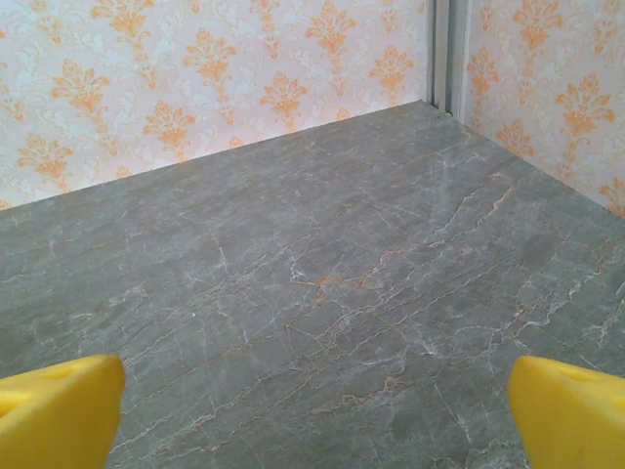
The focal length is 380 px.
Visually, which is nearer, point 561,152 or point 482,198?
point 482,198

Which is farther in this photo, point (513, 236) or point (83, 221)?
point (83, 221)

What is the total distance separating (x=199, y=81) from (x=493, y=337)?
0.399 m

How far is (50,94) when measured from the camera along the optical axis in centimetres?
40.3

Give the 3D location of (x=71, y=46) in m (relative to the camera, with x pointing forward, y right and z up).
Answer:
(0.387, -0.250, 0.189)

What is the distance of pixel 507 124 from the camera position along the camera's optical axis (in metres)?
0.418

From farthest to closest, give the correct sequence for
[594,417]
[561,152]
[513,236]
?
1. [561,152]
2. [513,236]
3. [594,417]

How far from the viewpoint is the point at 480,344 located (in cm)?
20.0

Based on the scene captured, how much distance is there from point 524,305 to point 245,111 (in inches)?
14.79

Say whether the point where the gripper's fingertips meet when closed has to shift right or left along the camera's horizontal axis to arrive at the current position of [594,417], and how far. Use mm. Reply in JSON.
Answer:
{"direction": "right", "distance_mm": 49}

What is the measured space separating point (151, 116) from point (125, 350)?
0.301 metres

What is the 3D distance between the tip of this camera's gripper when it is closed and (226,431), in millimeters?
119

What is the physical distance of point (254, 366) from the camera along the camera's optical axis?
21.1 centimetres

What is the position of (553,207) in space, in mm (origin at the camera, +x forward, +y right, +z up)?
(278, 174, 17)

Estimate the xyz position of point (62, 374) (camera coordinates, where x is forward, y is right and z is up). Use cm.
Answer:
(7.8, -5.2, -3.0)

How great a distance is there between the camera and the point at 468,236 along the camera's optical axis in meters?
0.268

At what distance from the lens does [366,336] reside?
215 millimetres

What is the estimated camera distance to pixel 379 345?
0.209 meters

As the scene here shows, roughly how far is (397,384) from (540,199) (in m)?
0.190

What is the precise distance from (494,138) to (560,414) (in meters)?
0.423

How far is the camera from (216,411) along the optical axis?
19.3 centimetres

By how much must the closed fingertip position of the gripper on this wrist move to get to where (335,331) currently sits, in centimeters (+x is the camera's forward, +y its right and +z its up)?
(12.8, 1.1, -2.3)

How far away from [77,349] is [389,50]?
0.450 m

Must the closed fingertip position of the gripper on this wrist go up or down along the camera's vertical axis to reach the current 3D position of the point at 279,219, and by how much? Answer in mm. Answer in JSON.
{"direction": "up", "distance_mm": 45}

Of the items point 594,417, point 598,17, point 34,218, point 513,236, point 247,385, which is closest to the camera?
point 594,417

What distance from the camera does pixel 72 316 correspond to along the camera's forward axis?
266 millimetres
